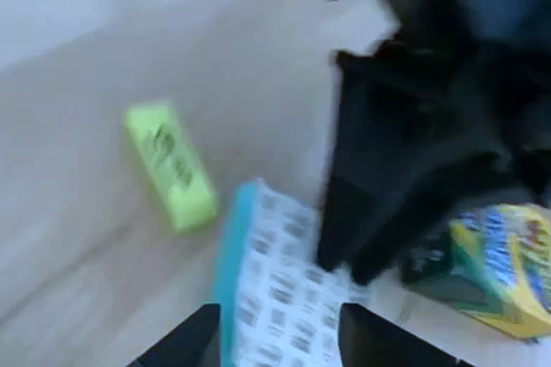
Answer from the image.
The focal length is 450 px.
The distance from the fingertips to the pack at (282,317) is 6.9 centimetres.
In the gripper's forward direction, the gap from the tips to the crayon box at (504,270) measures 10.8 centimetres.
